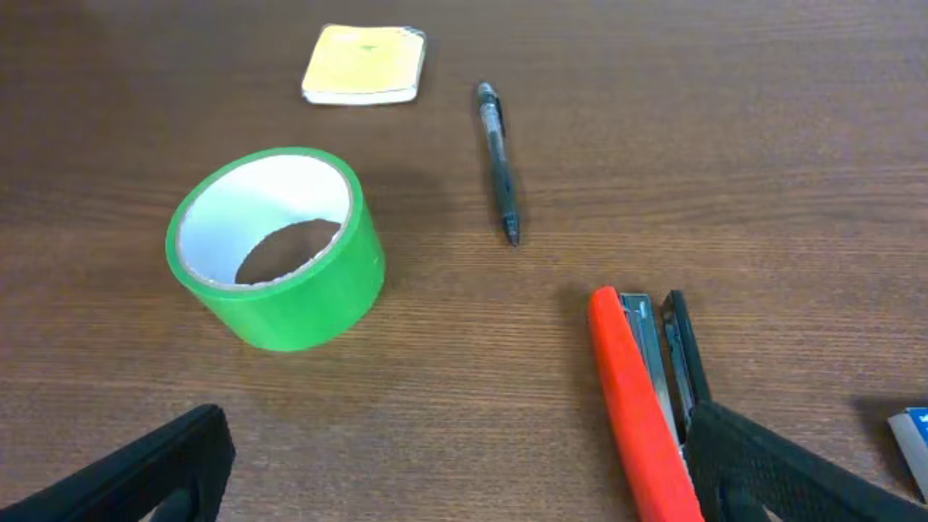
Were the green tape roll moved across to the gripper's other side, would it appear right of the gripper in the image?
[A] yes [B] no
[A] yes
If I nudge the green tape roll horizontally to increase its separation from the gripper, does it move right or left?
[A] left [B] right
[A] left
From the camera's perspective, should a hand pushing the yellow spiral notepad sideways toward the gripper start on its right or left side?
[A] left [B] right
[A] left
